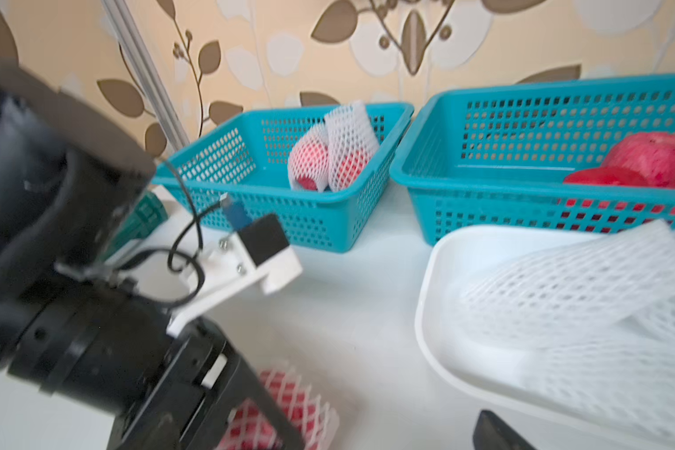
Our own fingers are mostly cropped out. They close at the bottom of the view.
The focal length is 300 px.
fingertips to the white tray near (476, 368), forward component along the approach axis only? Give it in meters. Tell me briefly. 0.123 meters from the fingertips.
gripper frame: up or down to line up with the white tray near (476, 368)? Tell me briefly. Go down.
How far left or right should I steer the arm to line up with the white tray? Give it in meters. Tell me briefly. Roughly 0.130 meters right for the white tray.
